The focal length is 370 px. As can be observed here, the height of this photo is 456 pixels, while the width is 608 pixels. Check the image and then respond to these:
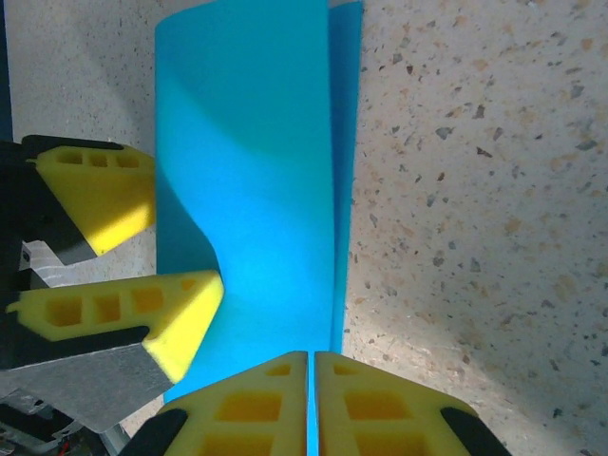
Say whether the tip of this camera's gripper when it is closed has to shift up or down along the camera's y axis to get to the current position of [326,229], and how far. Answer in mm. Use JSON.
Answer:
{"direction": "up", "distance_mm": 35}

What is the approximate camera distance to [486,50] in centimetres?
9.0

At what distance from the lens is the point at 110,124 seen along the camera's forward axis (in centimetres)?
26.2

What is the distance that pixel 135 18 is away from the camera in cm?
22.2

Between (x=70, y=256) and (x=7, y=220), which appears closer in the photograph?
(x=7, y=220)

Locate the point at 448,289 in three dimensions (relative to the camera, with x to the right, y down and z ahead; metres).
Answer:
(0.039, 0.016, 0.102)

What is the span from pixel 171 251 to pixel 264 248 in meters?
0.044

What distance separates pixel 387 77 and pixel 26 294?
12.7 centimetres

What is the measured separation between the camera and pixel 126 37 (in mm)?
232

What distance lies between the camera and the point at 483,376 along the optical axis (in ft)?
0.318

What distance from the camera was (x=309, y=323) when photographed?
0.130 meters

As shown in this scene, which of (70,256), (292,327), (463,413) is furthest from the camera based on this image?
(70,256)

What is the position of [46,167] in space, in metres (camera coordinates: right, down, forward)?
(-0.106, -0.026, 0.151)

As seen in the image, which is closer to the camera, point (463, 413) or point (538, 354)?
point (463, 413)

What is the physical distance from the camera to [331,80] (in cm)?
12.1

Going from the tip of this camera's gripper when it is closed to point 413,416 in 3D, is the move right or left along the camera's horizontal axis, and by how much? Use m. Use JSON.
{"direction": "right", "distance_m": 0.017}

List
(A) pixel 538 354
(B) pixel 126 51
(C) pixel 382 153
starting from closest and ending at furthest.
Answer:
(A) pixel 538 354 < (C) pixel 382 153 < (B) pixel 126 51

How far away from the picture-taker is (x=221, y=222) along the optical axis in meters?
0.137

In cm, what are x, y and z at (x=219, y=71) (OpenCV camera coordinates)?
(-3.0, -5.5, 12.8)

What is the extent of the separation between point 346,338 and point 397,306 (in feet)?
0.081

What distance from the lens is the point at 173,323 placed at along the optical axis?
118 millimetres

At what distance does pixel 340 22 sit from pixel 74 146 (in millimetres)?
129

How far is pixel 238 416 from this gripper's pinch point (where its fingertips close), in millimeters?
25

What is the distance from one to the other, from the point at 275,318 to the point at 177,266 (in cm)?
4.7

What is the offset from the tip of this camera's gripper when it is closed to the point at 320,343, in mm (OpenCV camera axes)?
(4, 4, 37)

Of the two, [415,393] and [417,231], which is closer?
[415,393]

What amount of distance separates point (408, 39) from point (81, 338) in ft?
0.414
